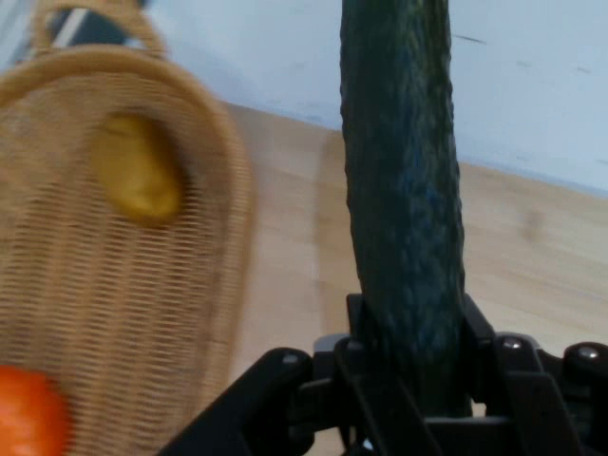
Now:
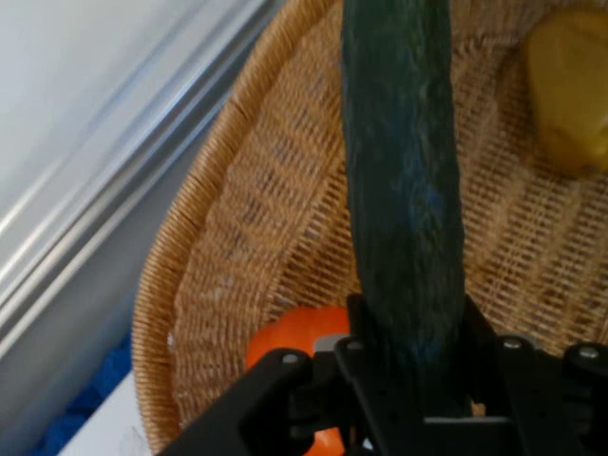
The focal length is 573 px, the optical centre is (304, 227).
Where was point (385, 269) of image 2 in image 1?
moved
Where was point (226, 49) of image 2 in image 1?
out of view
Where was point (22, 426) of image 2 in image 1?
out of view
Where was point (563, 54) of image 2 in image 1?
[107, 149]
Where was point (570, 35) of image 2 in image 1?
[109, 135]
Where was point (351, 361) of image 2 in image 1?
on the gripper
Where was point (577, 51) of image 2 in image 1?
[114, 145]
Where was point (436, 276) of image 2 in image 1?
moved
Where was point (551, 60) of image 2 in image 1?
[102, 154]
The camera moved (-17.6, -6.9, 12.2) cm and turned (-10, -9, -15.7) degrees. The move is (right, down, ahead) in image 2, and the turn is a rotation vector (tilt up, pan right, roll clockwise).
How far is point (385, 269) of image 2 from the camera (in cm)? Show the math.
Same point in image 1: it moved, so can't triangulate
Estimated depth ≈ 14.8 cm
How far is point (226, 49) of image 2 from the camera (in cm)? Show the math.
Same point in image 1: out of view, so can't triangulate
Estimated depth ≈ 43.2 cm
